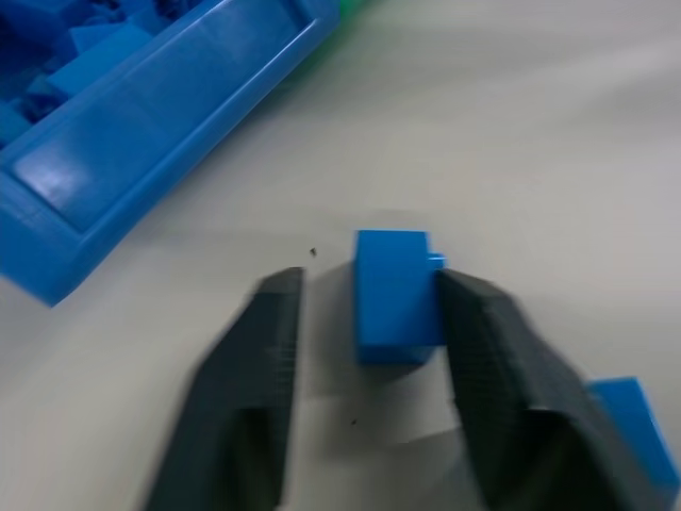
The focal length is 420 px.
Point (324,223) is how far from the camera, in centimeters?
About 12.2 cm.
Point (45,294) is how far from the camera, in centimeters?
About 8.9 cm.
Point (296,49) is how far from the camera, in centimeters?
About 12.9 cm.
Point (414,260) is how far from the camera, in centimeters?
About 10.7 cm.
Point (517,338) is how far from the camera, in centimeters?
About 7.3 cm.
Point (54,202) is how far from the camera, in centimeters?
About 9.0 cm.
